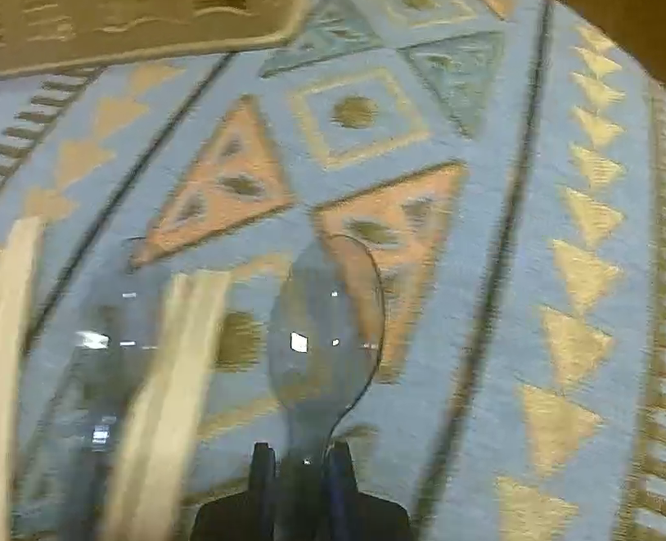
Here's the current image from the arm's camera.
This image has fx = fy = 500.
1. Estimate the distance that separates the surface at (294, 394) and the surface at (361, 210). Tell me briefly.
About 6.6 centimeters apart.
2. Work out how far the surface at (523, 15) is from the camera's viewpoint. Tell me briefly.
Roughly 23.9 centimeters.
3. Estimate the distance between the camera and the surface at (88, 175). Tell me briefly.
Approximately 17.9 centimeters.
